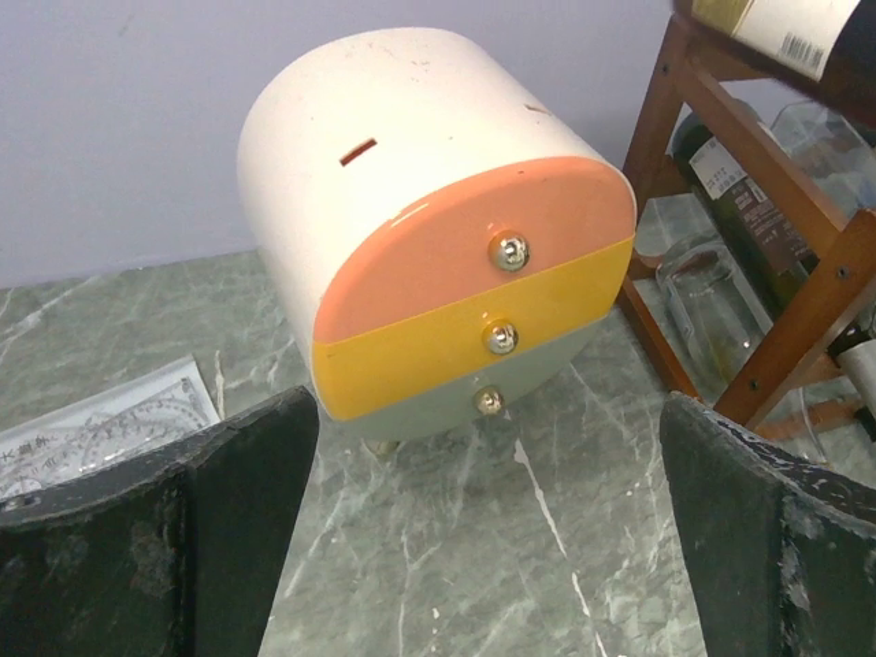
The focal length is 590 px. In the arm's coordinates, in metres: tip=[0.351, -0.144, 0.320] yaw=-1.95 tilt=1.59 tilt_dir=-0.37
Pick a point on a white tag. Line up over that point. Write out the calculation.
White tag: pixel (719, 171)
Where the gripper would land: below the image
Offset right in the image ≈ 0.177 m
Offset up in the image ≈ 0.302 m
Image right, in the arm's axes = (cos(yaw), sin(yaw)) = (cos(-1.95), sin(-1.95)) = (-0.370, -0.929)
Image up, in the arm's axes = (-sin(yaw), cos(yaw)) = (0.929, -0.370)
Move = offset right · image right + offset up · image up = 0.177 · (-0.370, -0.929) + 0.302 · (0.929, -0.370) = (0.215, -0.276) m
Goal = tip + move = (0.351, -0.144) + (0.215, -0.276) = (0.566, -0.420) m
Length of the move = √(0.215² + (-0.276)²) = 0.350 m
Lined up before the move (within 0.02 m)? 0.350 ≥ 0.02, so no
